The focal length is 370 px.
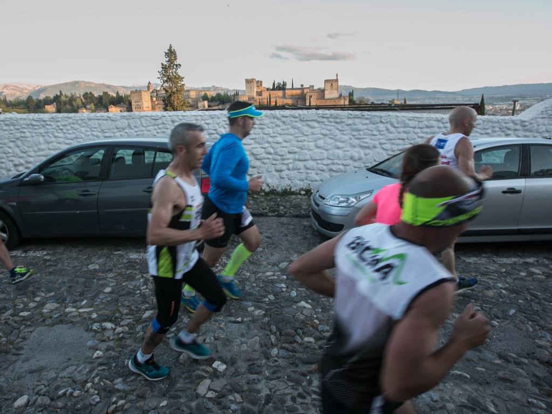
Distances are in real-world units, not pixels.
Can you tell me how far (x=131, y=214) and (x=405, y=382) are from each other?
4572 mm

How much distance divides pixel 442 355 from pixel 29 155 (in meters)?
10.3

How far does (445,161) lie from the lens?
3.83 m

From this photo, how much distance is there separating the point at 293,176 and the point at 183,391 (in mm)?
6592

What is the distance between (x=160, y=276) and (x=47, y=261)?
3353mm

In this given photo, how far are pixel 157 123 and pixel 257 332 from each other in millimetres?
6774

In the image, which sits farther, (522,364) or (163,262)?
(522,364)

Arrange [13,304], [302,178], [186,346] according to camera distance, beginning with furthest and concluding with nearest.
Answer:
[302,178]
[13,304]
[186,346]

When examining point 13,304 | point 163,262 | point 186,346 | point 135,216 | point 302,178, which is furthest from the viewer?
point 302,178

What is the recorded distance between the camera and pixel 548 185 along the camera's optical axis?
512 cm

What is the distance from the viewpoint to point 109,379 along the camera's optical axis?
277 centimetres

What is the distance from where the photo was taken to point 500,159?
525 cm

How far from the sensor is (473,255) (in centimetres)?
530

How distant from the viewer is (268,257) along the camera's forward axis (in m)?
5.10

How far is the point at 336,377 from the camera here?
137cm

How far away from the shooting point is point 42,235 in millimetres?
5148

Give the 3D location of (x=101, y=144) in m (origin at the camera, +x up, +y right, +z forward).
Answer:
(0.90, -2.52, 5.09)

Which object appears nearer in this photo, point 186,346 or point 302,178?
point 186,346

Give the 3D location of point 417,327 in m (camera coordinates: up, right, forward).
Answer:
(-0.34, 0.40, 1.08)

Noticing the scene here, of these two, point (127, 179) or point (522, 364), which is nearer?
point (522, 364)

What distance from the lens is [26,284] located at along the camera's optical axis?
419 cm

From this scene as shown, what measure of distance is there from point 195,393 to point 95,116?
25.8ft

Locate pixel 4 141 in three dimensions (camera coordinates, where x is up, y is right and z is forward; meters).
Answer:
(1.65, -6.77, 8.60)
